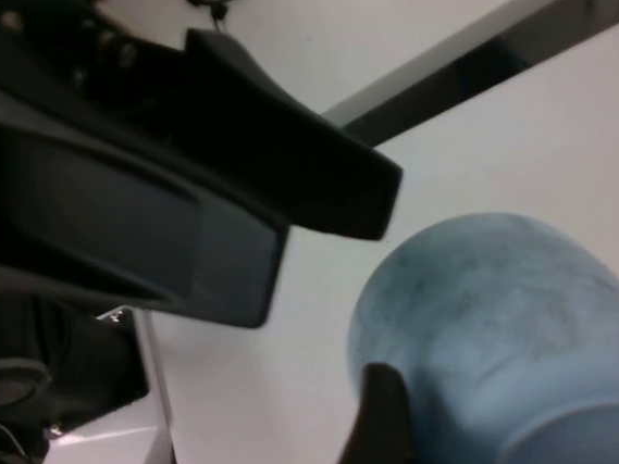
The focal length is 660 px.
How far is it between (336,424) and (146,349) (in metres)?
0.178

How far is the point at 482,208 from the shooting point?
0.519 meters

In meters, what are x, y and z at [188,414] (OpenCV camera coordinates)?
(-0.096, 0.146, 0.529)

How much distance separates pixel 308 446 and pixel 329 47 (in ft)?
1.221

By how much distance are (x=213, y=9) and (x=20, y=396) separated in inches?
17.32

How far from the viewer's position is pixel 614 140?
506 mm

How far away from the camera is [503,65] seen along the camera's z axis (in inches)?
25.77

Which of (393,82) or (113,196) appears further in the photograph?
(393,82)

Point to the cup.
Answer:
(511, 310)

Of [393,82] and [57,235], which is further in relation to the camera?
[393,82]

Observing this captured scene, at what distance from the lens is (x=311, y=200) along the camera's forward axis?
178 mm

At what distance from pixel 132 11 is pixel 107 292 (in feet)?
2.322

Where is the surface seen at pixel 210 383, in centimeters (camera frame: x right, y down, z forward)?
(-8.0, 12.2, 53.3)

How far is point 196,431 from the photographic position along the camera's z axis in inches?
20.49

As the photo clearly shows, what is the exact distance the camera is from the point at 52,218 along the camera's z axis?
0.117m

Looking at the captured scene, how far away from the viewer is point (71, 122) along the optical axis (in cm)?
11.0

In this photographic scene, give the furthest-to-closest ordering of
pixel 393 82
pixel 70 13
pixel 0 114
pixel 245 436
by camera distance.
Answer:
pixel 393 82 → pixel 245 436 → pixel 70 13 → pixel 0 114

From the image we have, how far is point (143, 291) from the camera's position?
0.384 feet
